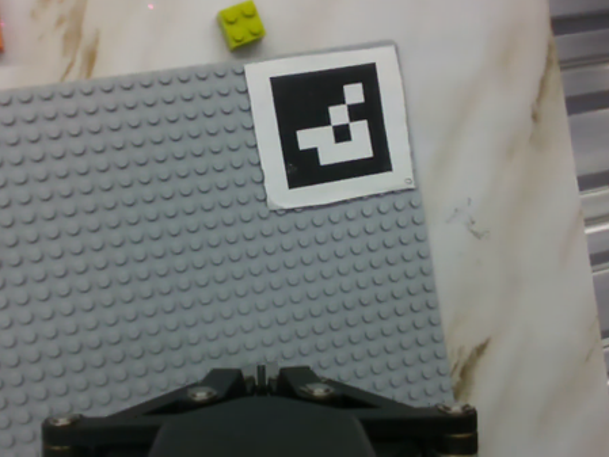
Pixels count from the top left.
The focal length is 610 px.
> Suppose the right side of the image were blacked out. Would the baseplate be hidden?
No
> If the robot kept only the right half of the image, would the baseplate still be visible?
No
